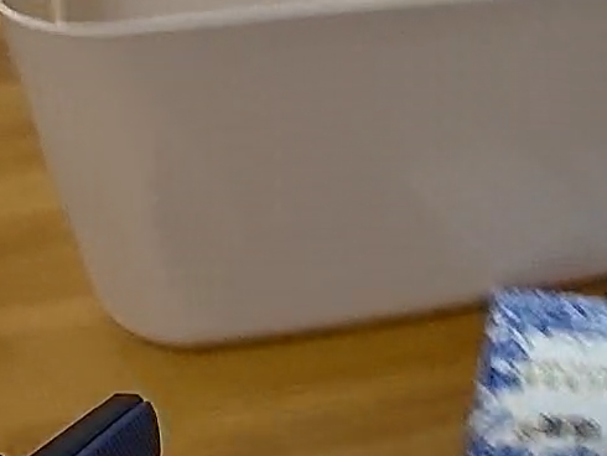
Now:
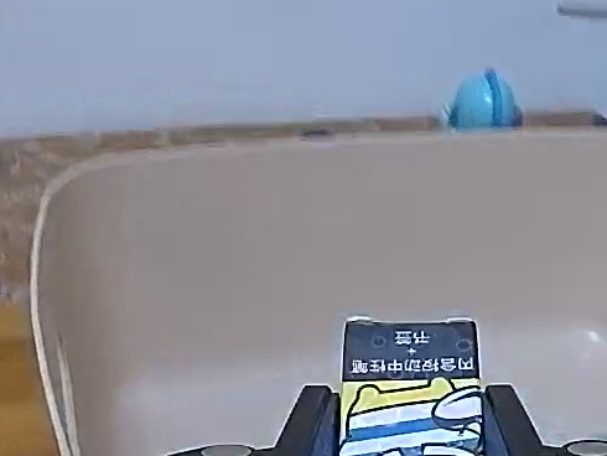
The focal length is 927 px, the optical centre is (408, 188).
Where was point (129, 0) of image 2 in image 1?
out of view
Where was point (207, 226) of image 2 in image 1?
out of view
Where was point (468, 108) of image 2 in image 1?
out of view
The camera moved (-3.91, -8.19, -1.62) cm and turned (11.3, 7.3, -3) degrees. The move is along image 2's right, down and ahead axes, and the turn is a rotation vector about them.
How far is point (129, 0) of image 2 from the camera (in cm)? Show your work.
In image 1: out of view, so can't triangulate
Depth by eye ≈ 60.2 cm
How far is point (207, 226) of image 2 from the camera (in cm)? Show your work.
In image 1: out of view, so can't triangulate
Depth by eye ≈ 38.3 cm
